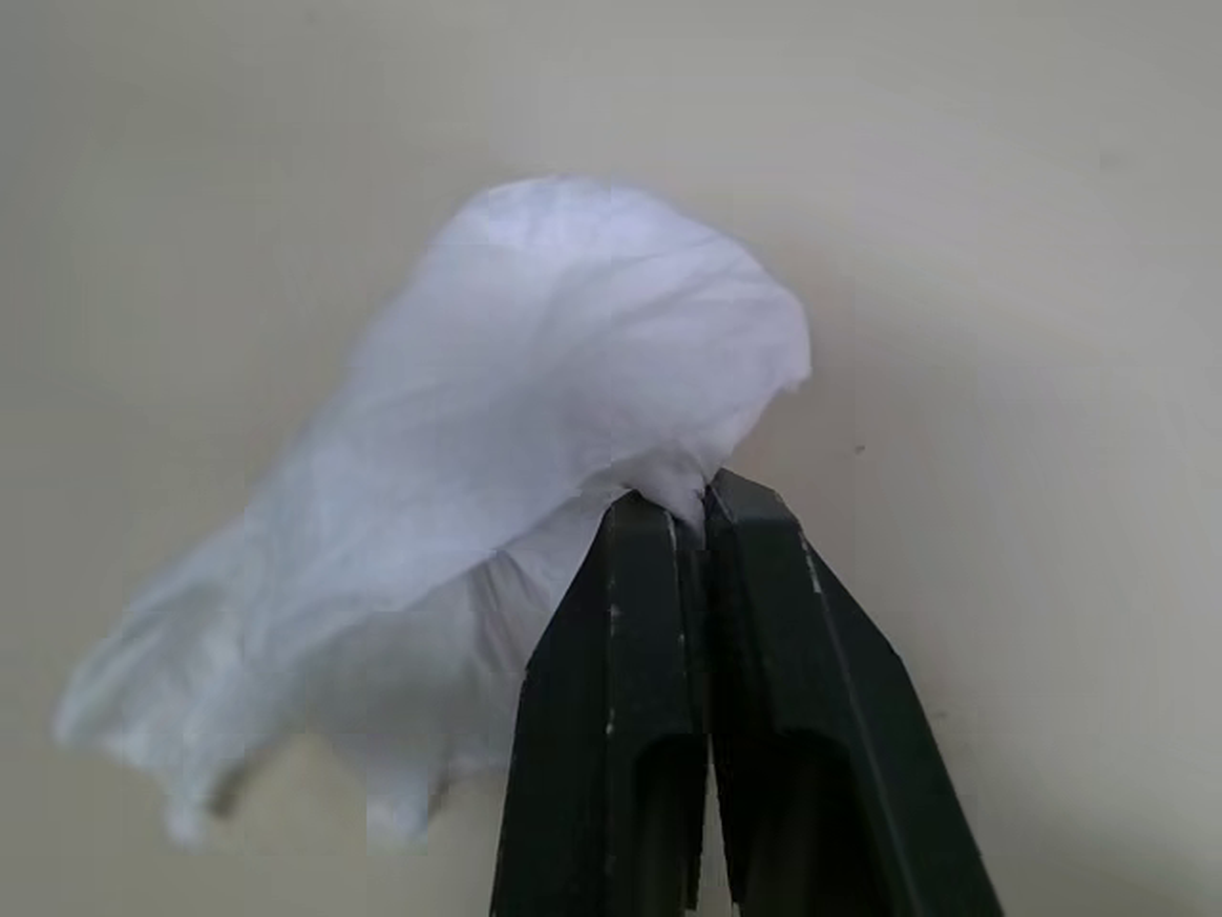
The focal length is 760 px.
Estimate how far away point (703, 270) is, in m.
0.102
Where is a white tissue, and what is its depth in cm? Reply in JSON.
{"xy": [583, 348], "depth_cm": 9.7}
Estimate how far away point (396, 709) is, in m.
0.091
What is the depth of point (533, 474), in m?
0.091
